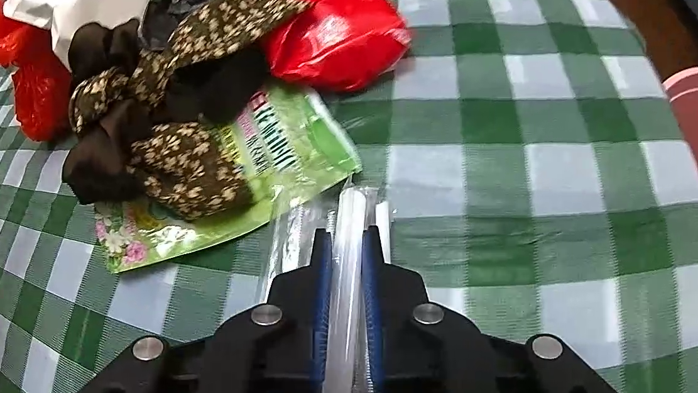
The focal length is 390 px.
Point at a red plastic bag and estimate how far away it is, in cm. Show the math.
Location: (354, 34)
Opposite edges: (281, 26), (404, 53)
Apparent size = sqrt((404 - 281)**2 + (53 - 26)**2) = 126 px
Actual size ~ 6.0 cm
Distance from the camera = focal length * actual size / apparent size = 390 * 6.0 / 126 = 18.6 cm
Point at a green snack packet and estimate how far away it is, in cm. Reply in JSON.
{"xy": [284, 142], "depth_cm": 17.0}
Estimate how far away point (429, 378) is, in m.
0.065
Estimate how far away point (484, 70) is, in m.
0.181
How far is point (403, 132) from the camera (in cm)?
16.7
